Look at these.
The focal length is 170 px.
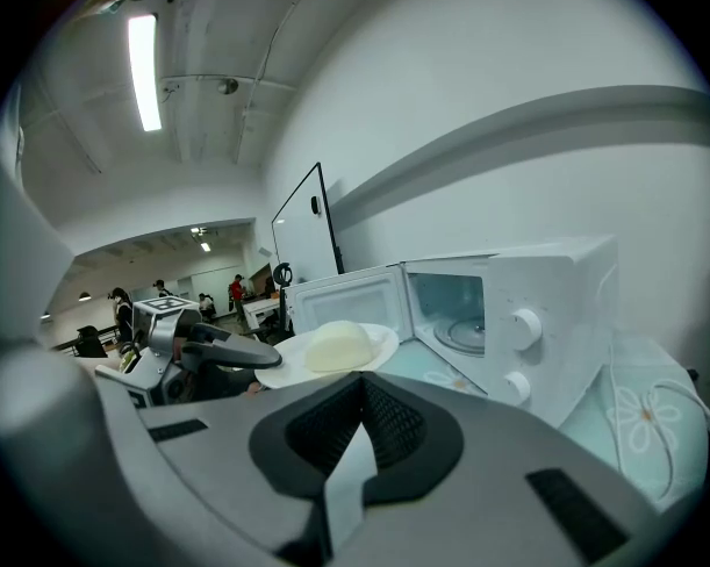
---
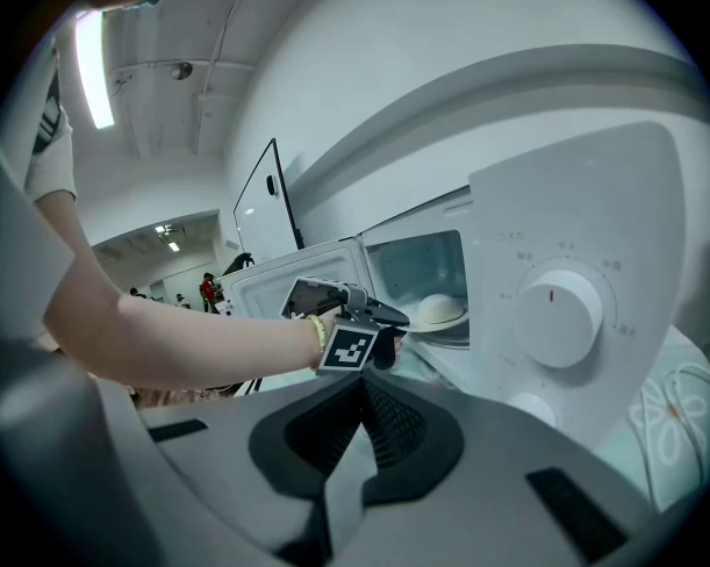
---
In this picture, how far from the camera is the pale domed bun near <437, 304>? 0.296m
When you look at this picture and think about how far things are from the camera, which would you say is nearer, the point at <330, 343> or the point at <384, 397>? the point at <384, 397>
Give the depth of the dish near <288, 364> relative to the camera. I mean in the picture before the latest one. 0.190m
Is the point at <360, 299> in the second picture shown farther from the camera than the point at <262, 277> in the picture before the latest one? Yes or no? no
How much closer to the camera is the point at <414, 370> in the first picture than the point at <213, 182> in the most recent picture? 1.736m
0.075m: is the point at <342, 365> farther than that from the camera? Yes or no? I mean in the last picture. yes
